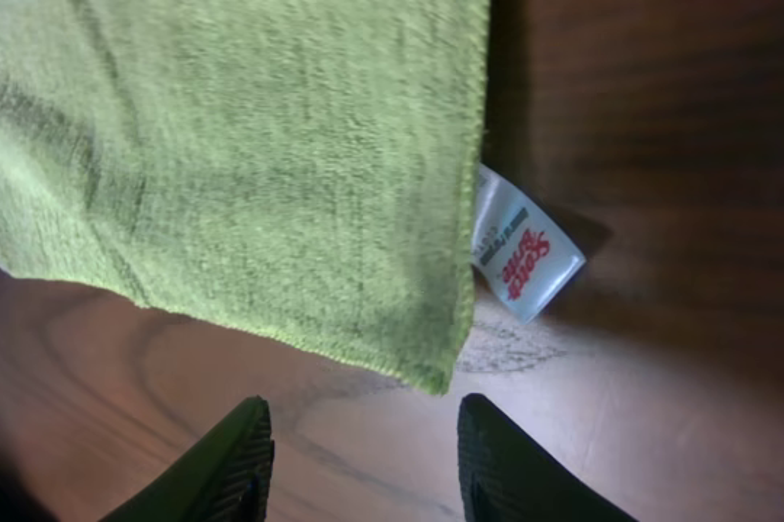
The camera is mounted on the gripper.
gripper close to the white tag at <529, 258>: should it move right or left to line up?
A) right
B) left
A
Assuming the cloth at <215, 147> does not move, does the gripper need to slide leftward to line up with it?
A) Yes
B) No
A
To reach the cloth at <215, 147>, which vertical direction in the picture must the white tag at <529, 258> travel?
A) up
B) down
A
